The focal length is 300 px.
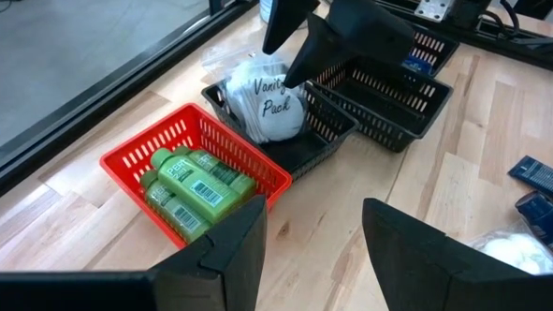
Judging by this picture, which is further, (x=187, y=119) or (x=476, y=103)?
(x=476, y=103)

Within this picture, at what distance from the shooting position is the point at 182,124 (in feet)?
1.124

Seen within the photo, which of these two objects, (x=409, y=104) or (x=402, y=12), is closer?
(x=409, y=104)

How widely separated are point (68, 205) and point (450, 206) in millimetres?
415

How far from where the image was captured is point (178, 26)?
2.112m

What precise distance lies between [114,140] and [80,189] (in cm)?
7.1

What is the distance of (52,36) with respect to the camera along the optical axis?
198.8cm

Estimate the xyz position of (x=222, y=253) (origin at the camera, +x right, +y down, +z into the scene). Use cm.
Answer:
(-1.2, 2.1, 6.6)

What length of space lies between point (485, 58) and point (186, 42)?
1.651 feet

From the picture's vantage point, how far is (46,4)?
221.1cm

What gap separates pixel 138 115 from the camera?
15.90 inches

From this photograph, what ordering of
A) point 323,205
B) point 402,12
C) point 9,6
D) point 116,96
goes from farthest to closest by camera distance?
point 9,6
point 402,12
point 116,96
point 323,205

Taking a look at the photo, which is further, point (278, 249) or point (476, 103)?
point (476, 103)

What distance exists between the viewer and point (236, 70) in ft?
1.173

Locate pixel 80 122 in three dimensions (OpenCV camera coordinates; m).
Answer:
(-0.239, -0.041, 0.377)

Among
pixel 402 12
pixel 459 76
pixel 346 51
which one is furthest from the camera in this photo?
pixel 402 12

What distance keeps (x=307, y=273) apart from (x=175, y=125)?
0.208 meters

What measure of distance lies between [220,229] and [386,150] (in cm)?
34.0

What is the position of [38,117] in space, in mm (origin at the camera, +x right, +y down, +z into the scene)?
(-1213, -194, 1581)

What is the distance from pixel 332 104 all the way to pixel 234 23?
0.974 ft

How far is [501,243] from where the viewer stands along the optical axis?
29.1 cm

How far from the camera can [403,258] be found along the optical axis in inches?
2.97

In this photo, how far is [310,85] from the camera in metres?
0.369
